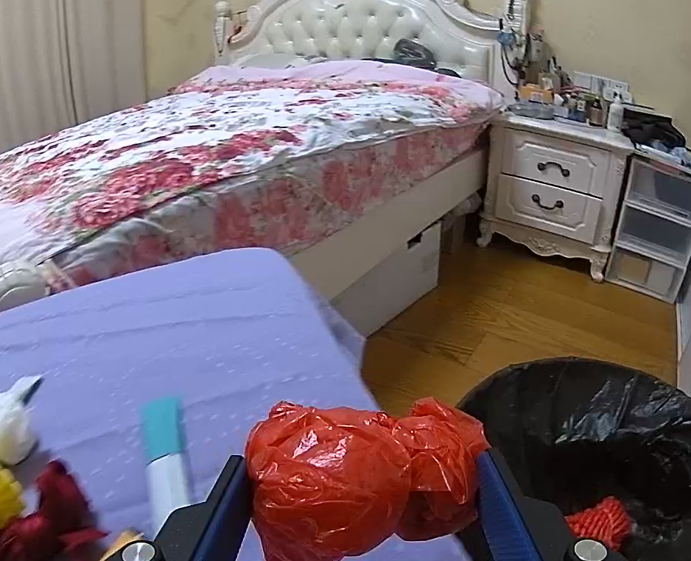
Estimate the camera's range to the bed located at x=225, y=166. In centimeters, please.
approx. 73.0 cm
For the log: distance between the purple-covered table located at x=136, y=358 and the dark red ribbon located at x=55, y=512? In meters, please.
approx. 0.133 m
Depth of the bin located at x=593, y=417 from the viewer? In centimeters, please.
approx. 34.1 cm
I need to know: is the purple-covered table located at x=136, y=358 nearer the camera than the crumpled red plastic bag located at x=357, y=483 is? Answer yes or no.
no
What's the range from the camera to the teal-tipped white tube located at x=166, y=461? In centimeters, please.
approx. 19.1 cm
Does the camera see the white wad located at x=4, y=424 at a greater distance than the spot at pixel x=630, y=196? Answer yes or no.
no
